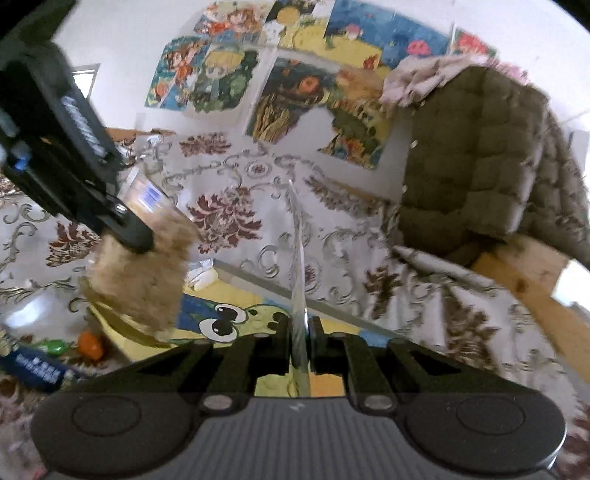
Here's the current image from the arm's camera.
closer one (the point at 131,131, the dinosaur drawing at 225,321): the dinosaur drawing at 225,321
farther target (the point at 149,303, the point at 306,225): the point at 306,225
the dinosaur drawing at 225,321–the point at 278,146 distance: 835 millimetres
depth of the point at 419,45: 803 millimetres
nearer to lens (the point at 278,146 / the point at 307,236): the point at 307,236
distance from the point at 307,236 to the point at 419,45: 1001 millimetres
